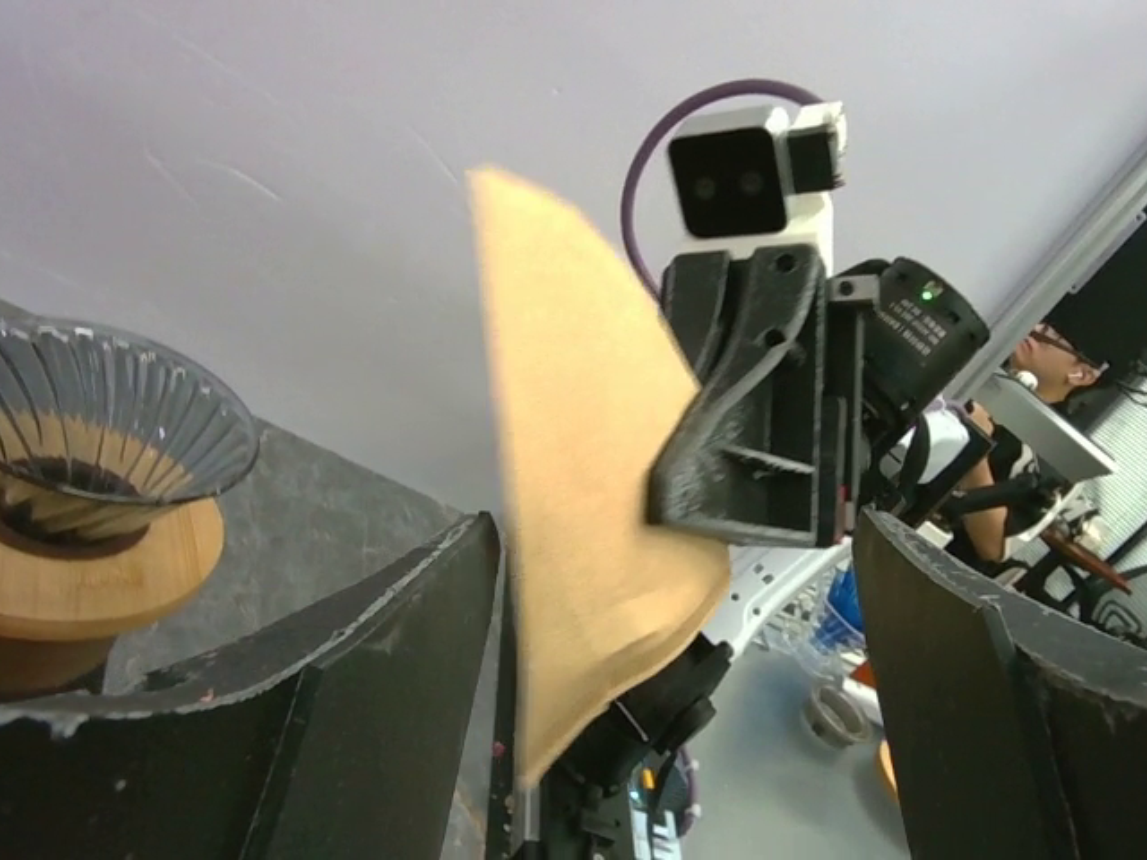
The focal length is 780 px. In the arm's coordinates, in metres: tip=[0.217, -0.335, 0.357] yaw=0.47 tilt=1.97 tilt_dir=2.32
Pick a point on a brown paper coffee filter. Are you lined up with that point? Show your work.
Brown paper coffee filter: pixel (622, 583)
Spot straight below the gripper: (593, 639)
Gap right in the picture ≈ 0.003 m
Gap up in the picture ≈ 0.014 m
Picture right, in the arm's axes = (cos(yaw), sin(yaw)) = (cos(0.47), sin(0.47)) = (0.892, 0.453)
Picture up, in the arm's axes = (-sin(yaw), cos(yaw)) = (-0.453, 0.892)
Move = gap right × picture right + gap up × picture up = 0.003 × (0.892, 0.453) + 0.014 × (-0.453, 0.892) = (-0.004, 0.014) m
Goal = tip + move = (0.217, -0.335) + (-0.004, 0.014) = (0.213, -0.321) m
Length of the move = √((-0.004)² + 0.014²) = 0.015 m
Lined up (within 0.02 m)? 0.015 < 0.02, so yes
